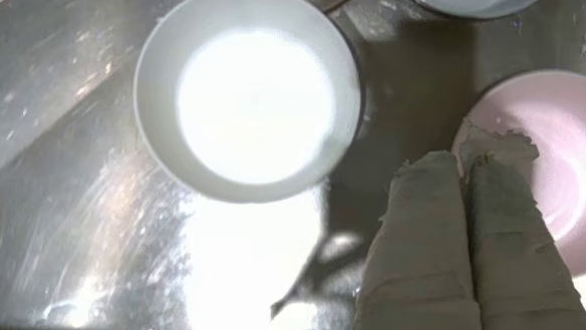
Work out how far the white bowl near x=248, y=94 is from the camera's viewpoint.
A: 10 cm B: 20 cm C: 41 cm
C: 41 cm
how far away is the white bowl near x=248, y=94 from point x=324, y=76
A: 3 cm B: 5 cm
B: 5 cm
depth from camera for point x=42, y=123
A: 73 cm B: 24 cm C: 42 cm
C: 42 cm
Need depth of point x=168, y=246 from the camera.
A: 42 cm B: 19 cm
A: 42 cm
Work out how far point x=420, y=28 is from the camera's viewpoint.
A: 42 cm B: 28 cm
A: 42 cm
